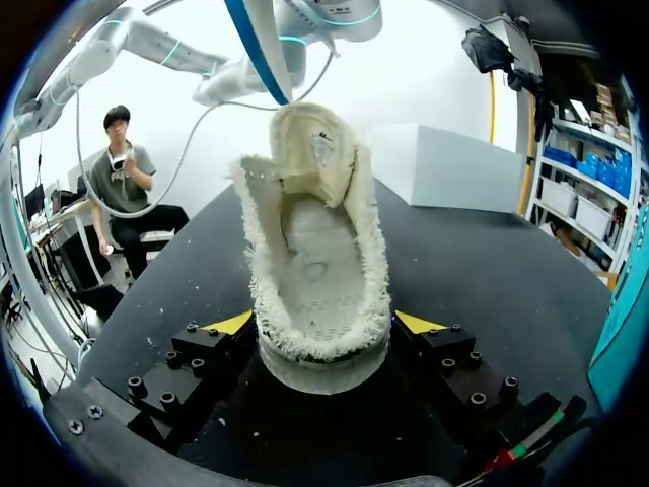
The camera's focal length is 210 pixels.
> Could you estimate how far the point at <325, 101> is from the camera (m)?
1.269 meters
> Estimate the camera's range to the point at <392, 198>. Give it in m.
0.382 meters
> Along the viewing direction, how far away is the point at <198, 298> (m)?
0.144 meters
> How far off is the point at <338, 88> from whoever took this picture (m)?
1.225 meters
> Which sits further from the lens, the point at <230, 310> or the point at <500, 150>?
the point at <500, 150>
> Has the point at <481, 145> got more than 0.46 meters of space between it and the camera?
no
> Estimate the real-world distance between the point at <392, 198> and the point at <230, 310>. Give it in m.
0.338 meters
